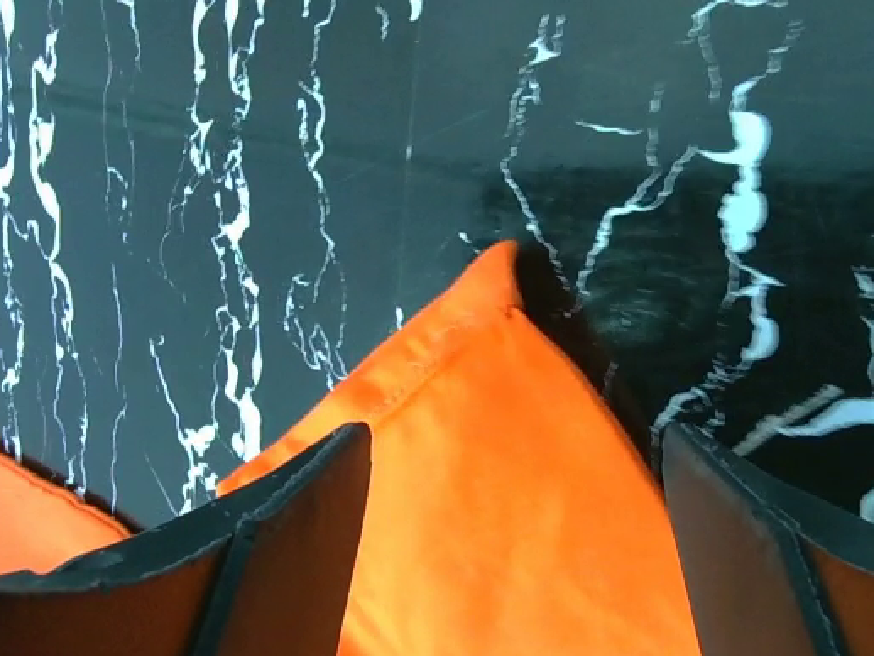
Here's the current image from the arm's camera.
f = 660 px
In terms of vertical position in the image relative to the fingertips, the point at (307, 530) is further down.
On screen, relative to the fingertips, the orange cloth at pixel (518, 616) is lower.
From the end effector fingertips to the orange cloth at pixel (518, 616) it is 2.4 in.
